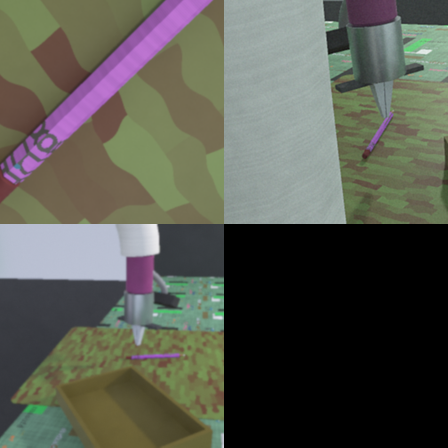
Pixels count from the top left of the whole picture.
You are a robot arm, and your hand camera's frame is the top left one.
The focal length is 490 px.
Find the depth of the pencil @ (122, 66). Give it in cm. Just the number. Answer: 10.9
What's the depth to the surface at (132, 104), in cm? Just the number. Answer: 12.1
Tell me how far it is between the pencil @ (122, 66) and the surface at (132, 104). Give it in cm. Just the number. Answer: 1.5
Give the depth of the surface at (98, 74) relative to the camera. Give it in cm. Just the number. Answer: 11.2
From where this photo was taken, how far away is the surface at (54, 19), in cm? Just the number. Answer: 11.1
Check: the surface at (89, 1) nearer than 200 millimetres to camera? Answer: yes
